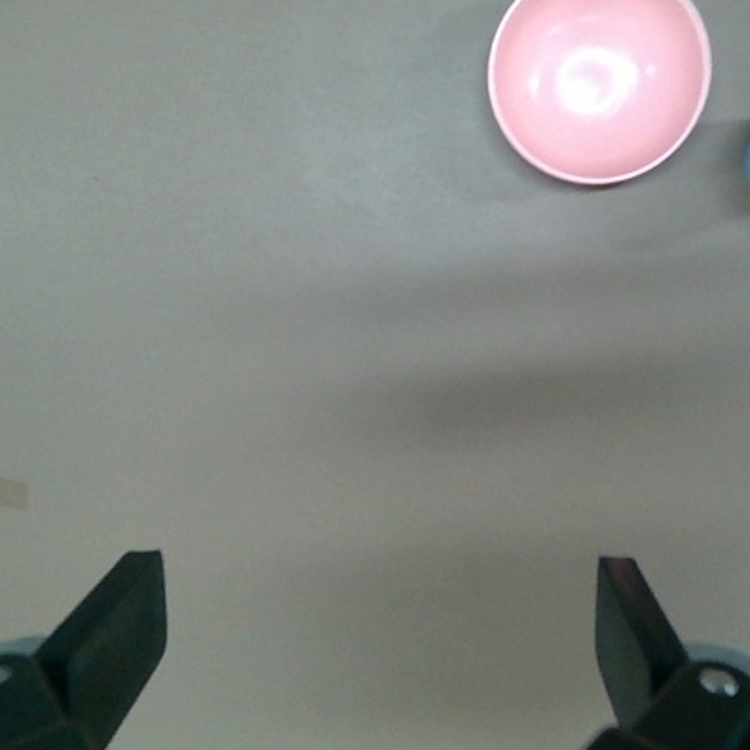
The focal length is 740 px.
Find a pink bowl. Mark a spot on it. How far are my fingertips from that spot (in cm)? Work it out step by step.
Where the fingertips would meet: pixel (387, 572), depth ≈ 16.4 cm
Pink bowl: pixel (602, 46), depth ≈ 49.0 cm
Forward = object depth − fingertip depth = 49.0 − 16.4 = 32.6 cm
Right of the fingertips ≈ 12.2 cm
Down from the fingertips ≈ -23.2 cm
Straight-line distance = √(forward² + right² + down²) = √(32.6² + 12.2² + (-23.2)²) = 41.8 cm
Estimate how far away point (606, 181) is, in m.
0.46
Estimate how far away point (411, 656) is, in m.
0.57
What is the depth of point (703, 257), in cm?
51.9
